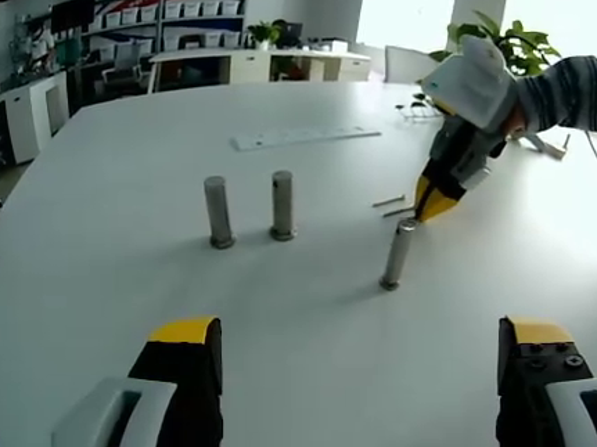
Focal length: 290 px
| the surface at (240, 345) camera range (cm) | 19.3 |
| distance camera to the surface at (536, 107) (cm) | 20.8 |
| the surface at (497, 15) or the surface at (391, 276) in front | surface at (391, 276) |
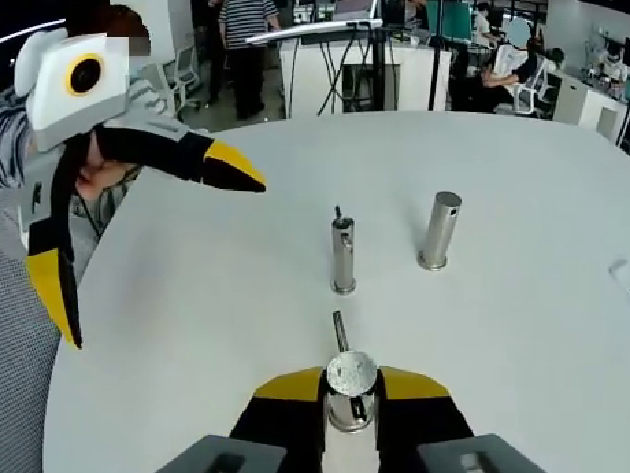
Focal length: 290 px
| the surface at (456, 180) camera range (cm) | 31.7 |
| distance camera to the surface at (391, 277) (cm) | 22.0 |
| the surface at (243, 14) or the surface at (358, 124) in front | surface at (358, 124) |
